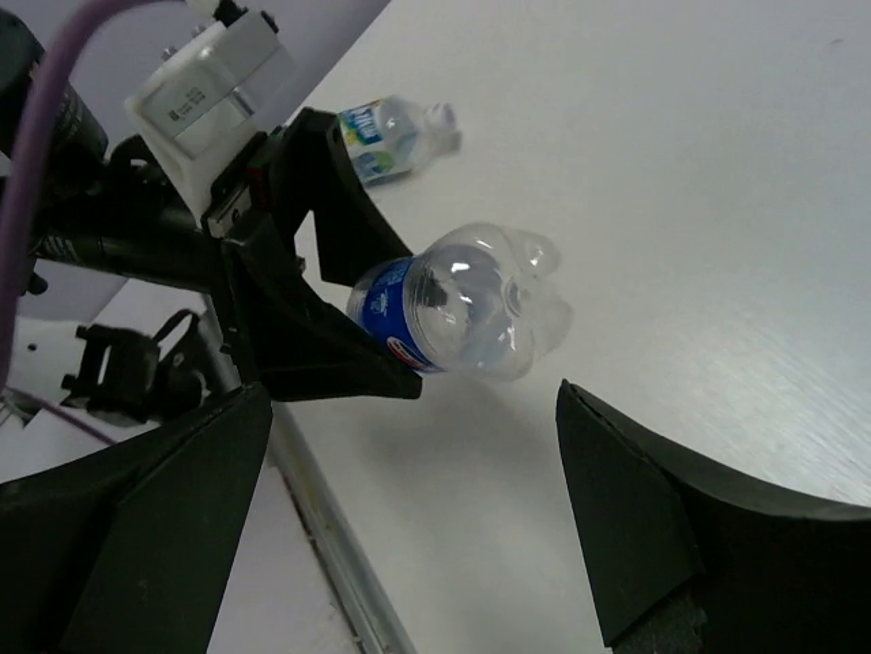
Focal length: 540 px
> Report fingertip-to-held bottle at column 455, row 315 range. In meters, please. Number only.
0.056
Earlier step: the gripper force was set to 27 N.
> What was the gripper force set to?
The gripper force was set to 27 N.
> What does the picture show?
A black robot gripper holds a clear plastic bottle with a blue label above a white table, with another plastic bottle lying behind it and a second gripper's jaws in the foreground.
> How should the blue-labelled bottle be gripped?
Grip it gently around the body, since the thin plastic can crumple easily.
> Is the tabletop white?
Yes, the tabletop is white.
